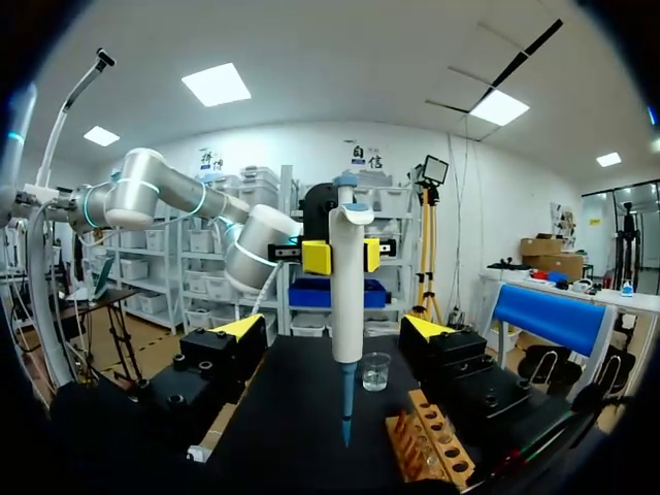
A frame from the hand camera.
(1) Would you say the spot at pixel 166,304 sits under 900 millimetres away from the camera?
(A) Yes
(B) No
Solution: (B) No
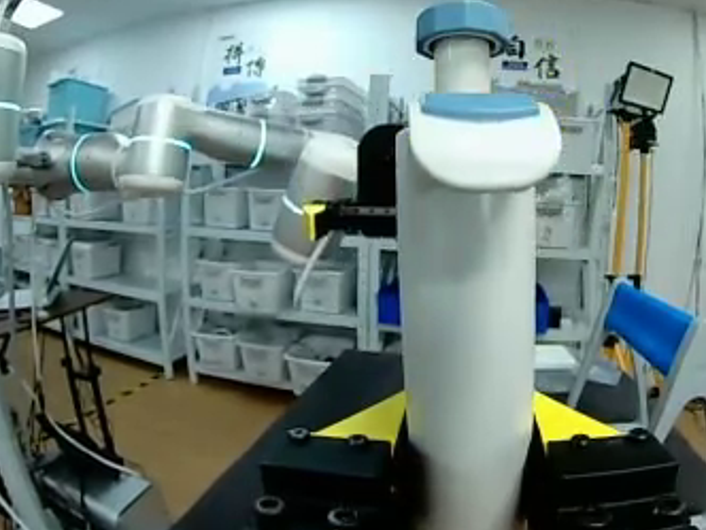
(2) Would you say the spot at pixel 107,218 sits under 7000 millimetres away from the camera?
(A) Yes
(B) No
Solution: (A) Yes
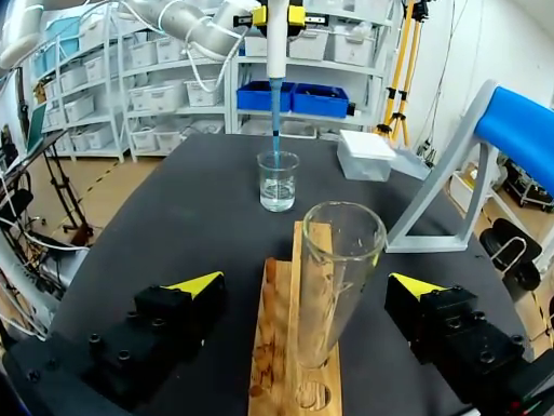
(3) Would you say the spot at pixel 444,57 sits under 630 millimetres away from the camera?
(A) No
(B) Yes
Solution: (A) No
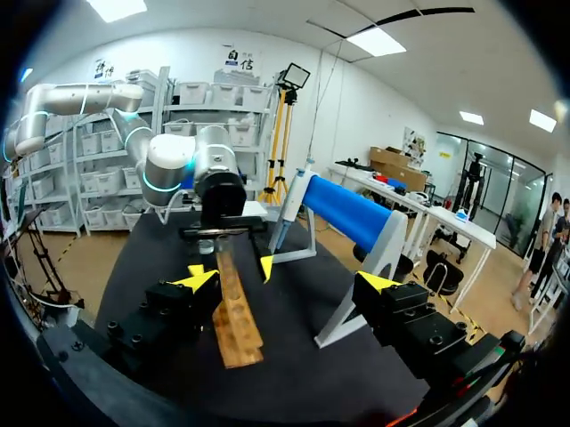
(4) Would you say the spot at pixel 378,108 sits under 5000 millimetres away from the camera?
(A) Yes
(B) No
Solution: (A) Yes
